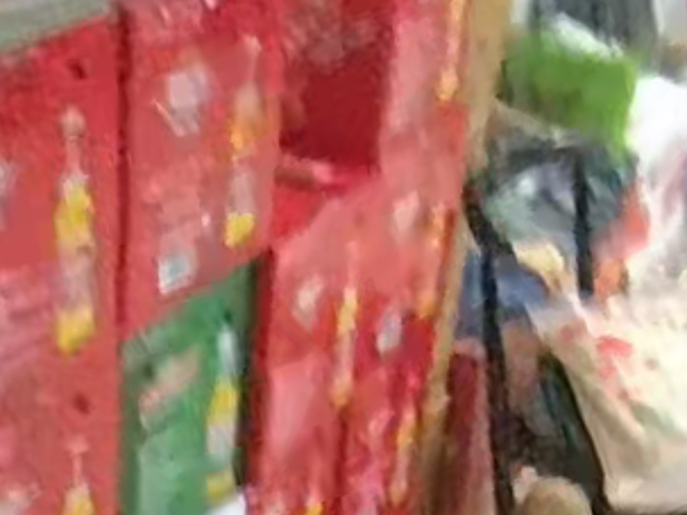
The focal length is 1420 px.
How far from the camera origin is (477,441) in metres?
1.970

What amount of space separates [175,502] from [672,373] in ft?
2.380

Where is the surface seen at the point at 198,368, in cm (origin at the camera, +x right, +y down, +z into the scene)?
(-12.6, 9.7, 123.2)

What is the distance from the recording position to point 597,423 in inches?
67.01

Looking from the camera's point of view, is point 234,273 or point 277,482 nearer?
point 234,273

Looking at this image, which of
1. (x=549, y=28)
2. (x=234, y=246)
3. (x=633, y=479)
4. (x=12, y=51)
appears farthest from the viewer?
(x=549, y=28)

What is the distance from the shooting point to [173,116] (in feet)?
3.493

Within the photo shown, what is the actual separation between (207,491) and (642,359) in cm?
66.4

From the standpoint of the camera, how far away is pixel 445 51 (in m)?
1.473

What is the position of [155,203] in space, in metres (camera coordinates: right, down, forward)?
(-0.145, -0.042, 1.088)

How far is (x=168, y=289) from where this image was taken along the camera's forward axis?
1145 millimetres

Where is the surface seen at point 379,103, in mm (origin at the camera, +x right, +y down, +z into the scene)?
(36, -152, 1393)

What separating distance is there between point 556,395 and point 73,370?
875 millimetres

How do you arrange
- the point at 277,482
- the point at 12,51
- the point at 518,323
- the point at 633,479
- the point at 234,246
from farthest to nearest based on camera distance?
the point at 518,323
the point at 633,479
the point at 277,482
the point at 234,246
the point at 12,51

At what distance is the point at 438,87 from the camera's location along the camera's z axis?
1.490 m

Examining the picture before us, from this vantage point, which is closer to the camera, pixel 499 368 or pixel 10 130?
pixel 10 130

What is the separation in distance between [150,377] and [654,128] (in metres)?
1.326

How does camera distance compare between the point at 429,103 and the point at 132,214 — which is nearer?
the point at 132,214

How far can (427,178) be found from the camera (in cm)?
151.7

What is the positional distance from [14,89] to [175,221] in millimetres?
239

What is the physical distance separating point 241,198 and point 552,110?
113.2 centimetres

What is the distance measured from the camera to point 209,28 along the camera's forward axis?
3.477 ft

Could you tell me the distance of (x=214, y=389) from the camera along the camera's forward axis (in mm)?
1268
